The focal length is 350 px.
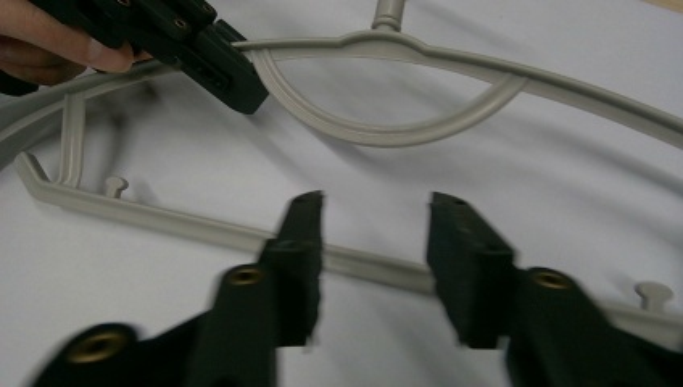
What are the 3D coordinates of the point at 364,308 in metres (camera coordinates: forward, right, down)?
(0.147, 0.010, 0.048)

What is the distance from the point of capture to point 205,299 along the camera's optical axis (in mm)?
154

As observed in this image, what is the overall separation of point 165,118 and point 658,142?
10.96 inches

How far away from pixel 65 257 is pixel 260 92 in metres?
0.126

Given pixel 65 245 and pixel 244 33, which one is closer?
pixel 65 245

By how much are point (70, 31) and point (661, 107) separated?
0.977ft

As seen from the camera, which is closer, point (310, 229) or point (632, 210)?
point (310, 229)

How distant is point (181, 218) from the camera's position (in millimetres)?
174

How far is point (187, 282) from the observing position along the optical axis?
159mm

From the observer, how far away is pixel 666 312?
0.397ft

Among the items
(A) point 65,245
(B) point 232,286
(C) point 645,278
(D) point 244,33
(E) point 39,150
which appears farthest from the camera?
(D) point 244,33

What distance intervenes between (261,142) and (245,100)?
3.2 centimetres

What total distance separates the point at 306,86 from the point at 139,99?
11.2 cm

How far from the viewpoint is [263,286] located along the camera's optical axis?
69 millimetres

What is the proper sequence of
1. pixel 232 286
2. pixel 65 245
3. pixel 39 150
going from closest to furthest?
pixel 232 286, pixel 65 245, pixel 39 150

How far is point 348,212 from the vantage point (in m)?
0.172

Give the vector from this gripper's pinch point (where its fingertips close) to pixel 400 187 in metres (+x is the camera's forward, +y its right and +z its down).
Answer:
(0.065, 0.021, -0.009)

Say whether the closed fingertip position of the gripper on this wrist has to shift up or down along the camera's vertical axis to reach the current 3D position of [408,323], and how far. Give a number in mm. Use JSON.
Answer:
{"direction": "down", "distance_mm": 46}

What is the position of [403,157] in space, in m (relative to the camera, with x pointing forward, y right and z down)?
(0.188, 0.033, -0.019)

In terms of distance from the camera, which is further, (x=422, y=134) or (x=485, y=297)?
(x=422, y=134)

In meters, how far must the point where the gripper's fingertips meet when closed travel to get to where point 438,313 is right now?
0.061

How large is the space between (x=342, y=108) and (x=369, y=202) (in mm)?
68

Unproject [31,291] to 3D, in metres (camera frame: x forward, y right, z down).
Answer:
(0.162, -0.145, 0.046)

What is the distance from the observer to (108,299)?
0.158 m

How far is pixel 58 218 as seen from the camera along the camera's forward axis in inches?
7.24

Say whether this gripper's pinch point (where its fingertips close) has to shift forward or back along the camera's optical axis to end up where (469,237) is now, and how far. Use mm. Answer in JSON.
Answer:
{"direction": "back", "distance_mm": 38}

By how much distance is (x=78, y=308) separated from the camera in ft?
0.512
